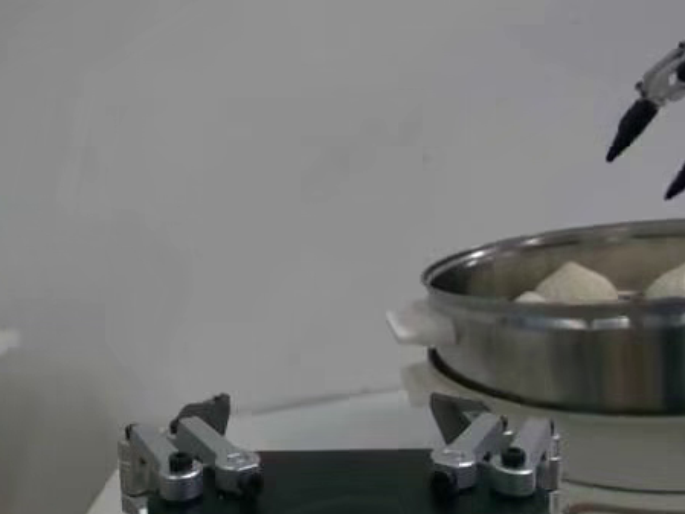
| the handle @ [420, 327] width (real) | 54 mm. |
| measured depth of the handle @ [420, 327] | 399 mm. |
